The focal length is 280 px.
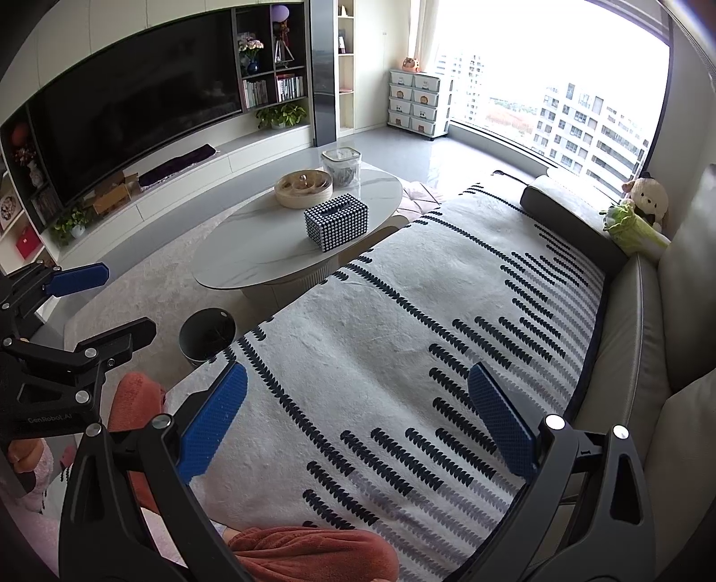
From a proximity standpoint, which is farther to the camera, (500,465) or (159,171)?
(159,171)

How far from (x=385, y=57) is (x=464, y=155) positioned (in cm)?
146.3

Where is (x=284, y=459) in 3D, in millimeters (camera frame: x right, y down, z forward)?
(-146, 344, 463)

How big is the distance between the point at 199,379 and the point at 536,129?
346.3cm

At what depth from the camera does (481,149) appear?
2609mm

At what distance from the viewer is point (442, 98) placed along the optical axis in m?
2.346

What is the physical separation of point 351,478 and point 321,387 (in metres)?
0.209

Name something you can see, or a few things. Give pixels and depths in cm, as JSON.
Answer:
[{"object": "coffee table", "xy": [251, 263], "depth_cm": 85.8}]

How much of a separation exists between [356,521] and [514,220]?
3.665 feet

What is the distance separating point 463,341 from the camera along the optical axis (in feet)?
2.037

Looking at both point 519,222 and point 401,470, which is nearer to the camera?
point 401,470

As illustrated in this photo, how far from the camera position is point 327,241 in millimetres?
860

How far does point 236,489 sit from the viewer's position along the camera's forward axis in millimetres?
414

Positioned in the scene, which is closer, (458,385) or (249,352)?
(458,385)

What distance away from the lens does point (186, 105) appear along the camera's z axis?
1452mm

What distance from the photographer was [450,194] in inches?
73.86

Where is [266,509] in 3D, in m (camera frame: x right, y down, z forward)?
(-0.181, 0.442, 0.394)

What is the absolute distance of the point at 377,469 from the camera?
1.479 ft
